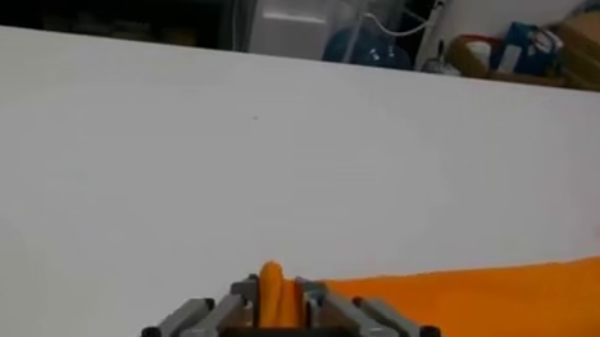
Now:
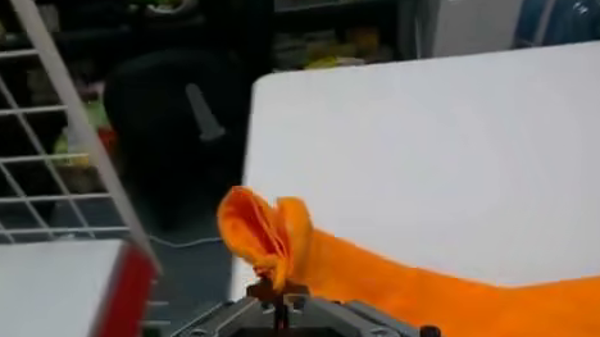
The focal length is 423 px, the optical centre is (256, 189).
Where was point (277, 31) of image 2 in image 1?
[80, 10]
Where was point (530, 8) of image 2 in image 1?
[336, 45]
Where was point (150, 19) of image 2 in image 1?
out of view
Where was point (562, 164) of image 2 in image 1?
[263, 213]
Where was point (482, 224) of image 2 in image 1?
[89, 319]
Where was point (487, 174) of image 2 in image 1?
[146, 220]
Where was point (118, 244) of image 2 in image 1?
out of view
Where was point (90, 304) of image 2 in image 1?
out of view
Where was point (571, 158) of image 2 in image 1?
[279, 204]
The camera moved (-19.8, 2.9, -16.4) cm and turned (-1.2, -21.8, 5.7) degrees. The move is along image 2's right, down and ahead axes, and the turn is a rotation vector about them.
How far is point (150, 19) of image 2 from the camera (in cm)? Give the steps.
Match in image 1: out of view, so can't triangulate
Estimated depth ≈ 164.7 cm
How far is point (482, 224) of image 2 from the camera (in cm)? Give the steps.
Match in image 1: (89, 319)
Lens distortion: small
Without the rotation = (89, 319) rotated by (1.2, 21.8, -5.7) degrees = (270, 308)
Parallax in x = 270 − 482 = -212 px
Pixels from centre = 270 − 256 = 14 px
Depth = (focal length × move right − pixels from centre × move ahead) / parallax = (423 × (-19.8) − 14 × (-16.4)) / (-212) = (-8375.4 − (-229.6)) / (-212) = -8145.8 / (-212) = 38.4 cm
